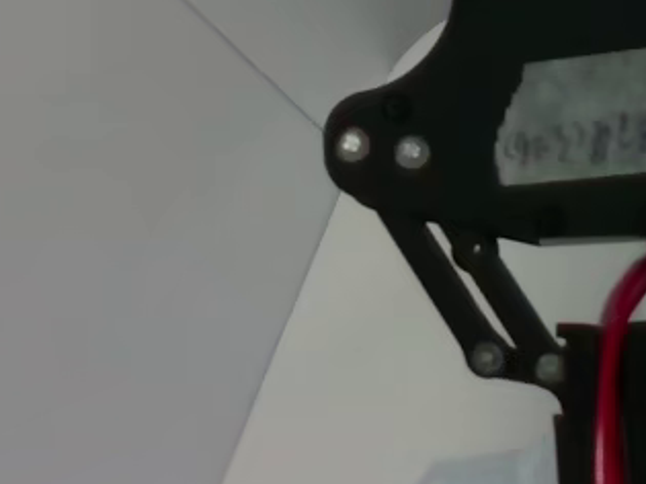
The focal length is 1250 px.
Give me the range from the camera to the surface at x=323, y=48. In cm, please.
It's 56.1 cm away.
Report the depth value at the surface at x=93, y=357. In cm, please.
The depth is 47.8 cm.
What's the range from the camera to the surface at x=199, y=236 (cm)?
About 51.4 cm from the camera.
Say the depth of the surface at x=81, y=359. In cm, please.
47.4 cm from the camera.
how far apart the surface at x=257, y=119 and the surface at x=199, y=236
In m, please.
Close to 0.060 m.
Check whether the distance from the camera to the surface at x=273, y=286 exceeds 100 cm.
No
